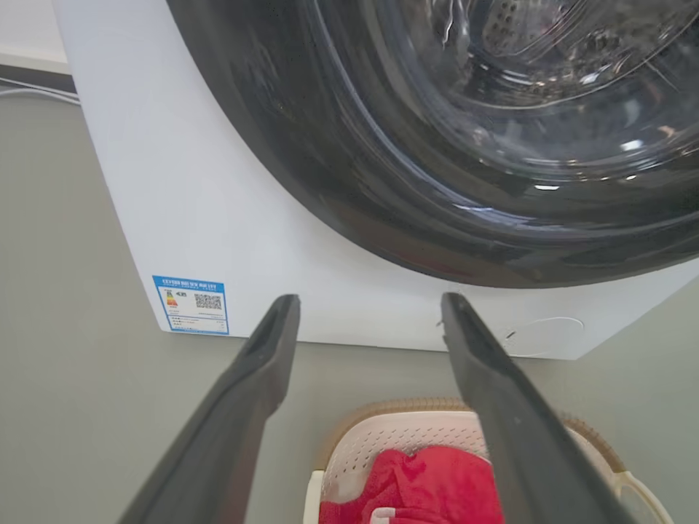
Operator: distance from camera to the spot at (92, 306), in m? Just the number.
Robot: 0.473
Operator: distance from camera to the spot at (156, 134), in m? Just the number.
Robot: 0.237
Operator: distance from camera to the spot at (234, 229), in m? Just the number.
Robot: 0.304
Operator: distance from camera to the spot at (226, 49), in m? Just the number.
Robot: 0.175
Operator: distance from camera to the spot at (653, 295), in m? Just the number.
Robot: 0.387
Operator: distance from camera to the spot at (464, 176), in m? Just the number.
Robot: 0.254
